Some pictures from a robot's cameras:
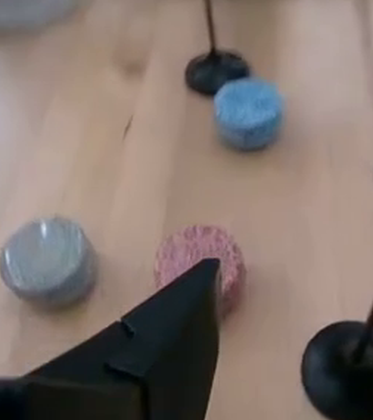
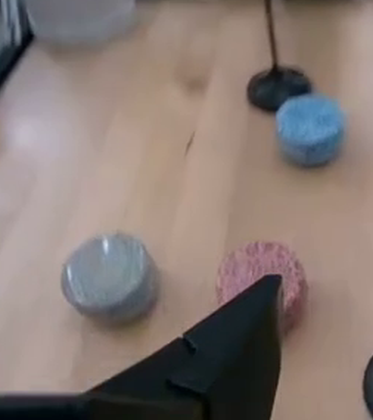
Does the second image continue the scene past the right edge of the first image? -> no
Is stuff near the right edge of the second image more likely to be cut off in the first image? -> no
